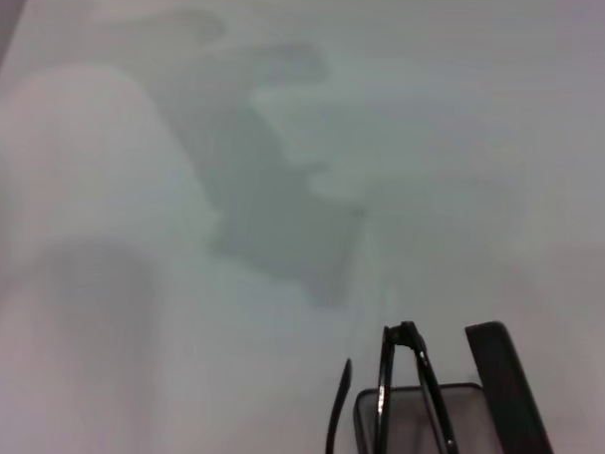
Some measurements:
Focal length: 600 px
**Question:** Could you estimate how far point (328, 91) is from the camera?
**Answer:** Roughly 47.8 centimeters.

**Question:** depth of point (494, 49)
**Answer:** 53.9 centimeters or so.

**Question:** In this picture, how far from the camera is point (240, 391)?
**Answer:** Maybe 31.3 centimeters.

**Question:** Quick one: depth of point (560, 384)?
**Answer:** I'd say 33.4 centimeters.

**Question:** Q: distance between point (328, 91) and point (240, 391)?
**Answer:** 25.9 centimeters or so.

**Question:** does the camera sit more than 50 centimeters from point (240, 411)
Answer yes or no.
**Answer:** no

